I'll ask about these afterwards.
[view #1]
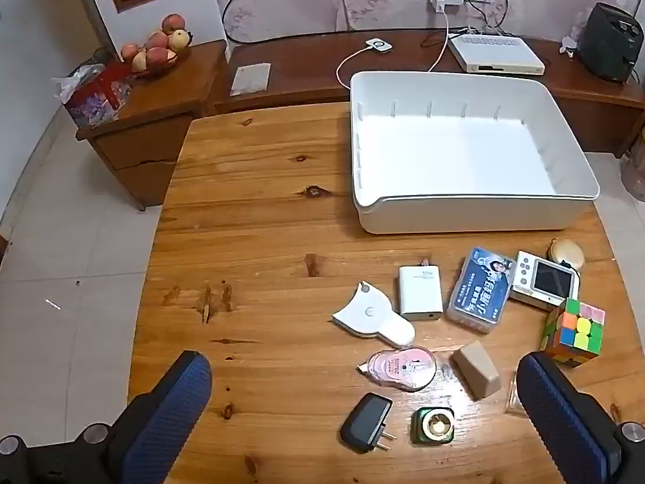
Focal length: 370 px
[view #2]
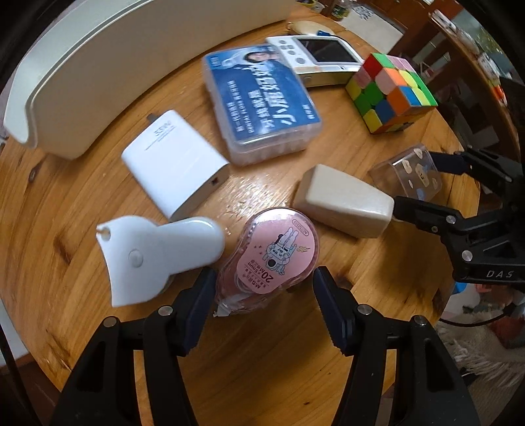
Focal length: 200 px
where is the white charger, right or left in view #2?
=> left
